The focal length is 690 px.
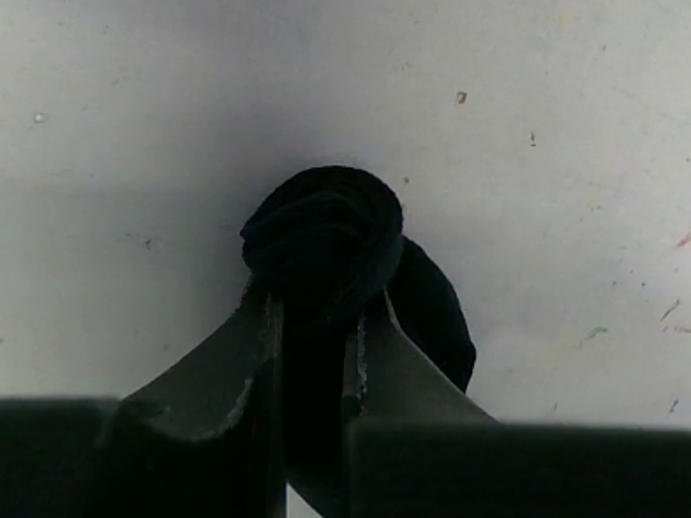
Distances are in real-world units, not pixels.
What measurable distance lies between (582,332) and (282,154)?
12.2 cm

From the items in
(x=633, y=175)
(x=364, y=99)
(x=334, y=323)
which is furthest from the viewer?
(x=633, y=175)

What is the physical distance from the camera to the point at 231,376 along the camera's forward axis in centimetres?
8.9

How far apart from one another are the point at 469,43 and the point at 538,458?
13.0 centimetres

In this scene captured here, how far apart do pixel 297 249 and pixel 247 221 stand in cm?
1.8

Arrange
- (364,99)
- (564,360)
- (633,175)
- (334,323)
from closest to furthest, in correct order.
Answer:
(334,323) < (364,99) < (633,175) < (564,360)

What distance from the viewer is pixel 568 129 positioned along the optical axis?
173 millimetres

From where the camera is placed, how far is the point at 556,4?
6.00 inches

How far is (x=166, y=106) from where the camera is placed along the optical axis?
131mm

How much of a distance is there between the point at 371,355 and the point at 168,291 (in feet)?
0.229

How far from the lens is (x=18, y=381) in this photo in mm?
150

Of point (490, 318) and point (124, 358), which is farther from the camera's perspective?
point (490, 318)

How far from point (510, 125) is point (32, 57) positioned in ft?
0.347

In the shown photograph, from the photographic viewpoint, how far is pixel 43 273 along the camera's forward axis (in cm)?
13.9

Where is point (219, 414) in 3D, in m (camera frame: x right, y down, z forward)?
(-0.013, 0.016, 0.075)

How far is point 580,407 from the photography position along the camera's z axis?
9.42 inches

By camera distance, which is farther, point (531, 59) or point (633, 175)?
point (633, 175)

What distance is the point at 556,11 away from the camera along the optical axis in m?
0.153

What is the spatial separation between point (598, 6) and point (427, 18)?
4.6 centimetres

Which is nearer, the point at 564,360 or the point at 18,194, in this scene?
the point at 18,194

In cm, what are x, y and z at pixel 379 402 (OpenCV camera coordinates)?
(0.4, 1.6, 8.1)

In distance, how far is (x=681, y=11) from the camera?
16.7cm

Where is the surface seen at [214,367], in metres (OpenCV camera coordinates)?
(-0.017, 0.014, 0.092)
